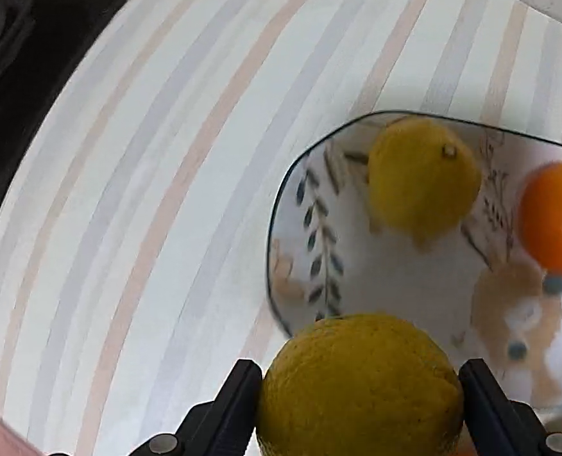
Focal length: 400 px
<question>Of the surface at (410,250) and the surface at (389,75), which one is farther from the camera?</question>
<answer>the surface at (389,75)</answer>
<question>What's the distance from my viewpoint to the surface at (394,79)? No need to be exact.</question>
<answer>0.24 m</answer>
<question>Is the surface at (65,79) more remote from the camera than the surface at (233,275)? (yes/no)</question>
<answer>yes</answer>
<question>I want to know how far the surface at (457,18) is from the camera. No need to be exact.</question>
<answer>0.25 m</answer>
